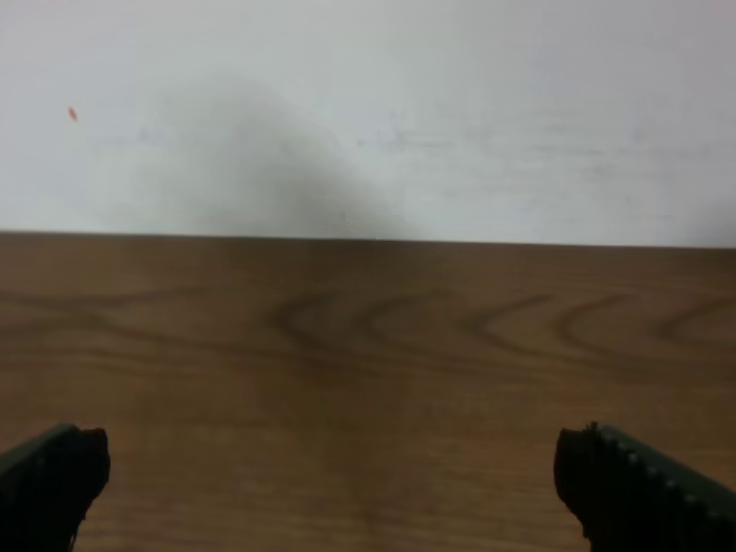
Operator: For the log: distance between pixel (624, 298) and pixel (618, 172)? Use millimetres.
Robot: 144 mm
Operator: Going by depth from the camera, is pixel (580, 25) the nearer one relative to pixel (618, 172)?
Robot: Yes
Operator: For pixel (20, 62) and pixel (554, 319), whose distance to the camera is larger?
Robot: Pixel (554, 319)
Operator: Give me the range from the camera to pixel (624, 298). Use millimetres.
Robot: 553 mm
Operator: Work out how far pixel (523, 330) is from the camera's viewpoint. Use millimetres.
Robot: 523 mm
